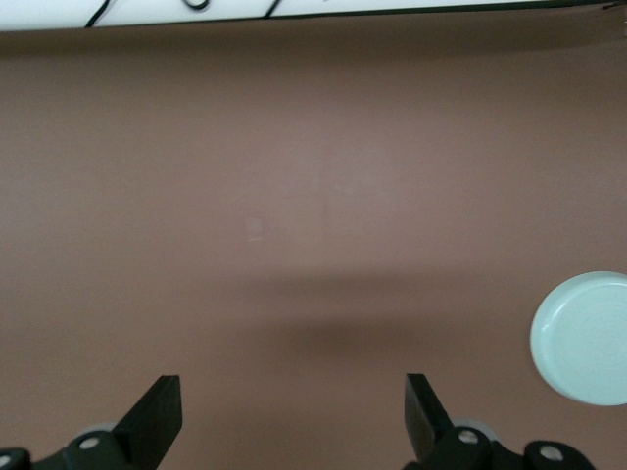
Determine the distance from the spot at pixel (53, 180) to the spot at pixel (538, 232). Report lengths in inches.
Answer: Roughly 26.7 inches.
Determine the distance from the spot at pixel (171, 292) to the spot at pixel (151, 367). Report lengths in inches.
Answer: Roughly 4.5 inches.
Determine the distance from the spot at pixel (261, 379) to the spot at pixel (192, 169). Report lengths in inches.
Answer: Roughly 12.1 inches.
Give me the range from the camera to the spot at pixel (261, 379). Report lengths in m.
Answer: 0.531 metres, roughly.
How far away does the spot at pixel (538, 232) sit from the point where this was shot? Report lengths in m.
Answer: Roughly 0.499 metres.
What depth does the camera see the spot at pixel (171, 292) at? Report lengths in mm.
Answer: Depth: 535 millimetres.
